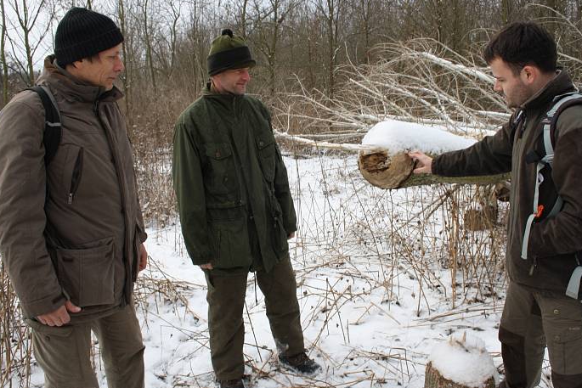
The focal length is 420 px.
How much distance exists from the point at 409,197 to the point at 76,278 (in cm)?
526

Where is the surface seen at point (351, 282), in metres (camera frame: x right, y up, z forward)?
(0.59, -0.86, 4.02)

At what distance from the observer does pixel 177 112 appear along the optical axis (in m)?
11.9

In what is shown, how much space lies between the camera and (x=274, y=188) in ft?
8.45

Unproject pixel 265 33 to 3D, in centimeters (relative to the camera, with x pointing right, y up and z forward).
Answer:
(-86, 544, 1408)

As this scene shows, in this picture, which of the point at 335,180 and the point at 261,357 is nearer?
the point at 261,357

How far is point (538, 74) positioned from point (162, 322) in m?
3.20

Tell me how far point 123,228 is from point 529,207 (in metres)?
1.77

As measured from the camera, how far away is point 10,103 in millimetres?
1615

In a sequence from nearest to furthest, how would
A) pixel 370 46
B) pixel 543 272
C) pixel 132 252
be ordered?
pixel 543 272 < pixel 132 252 < pixel 370 46

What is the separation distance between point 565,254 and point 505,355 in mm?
672

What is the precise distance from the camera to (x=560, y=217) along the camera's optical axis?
152cm

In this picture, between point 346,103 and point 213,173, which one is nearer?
point 213,173

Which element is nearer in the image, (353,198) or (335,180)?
(353,198)

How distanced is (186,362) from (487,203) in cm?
280

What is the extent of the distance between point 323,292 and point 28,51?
27.2 ft

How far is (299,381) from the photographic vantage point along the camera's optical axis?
2.61 meters

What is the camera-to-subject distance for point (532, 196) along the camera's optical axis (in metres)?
1.70

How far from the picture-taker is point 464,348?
170 cm

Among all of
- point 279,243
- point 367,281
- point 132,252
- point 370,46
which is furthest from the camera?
point 370,46

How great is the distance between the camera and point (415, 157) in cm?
228

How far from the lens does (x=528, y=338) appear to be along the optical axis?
1.91 meters

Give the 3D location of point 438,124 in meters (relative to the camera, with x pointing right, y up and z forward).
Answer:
(1.51, 0.71, 4.20)
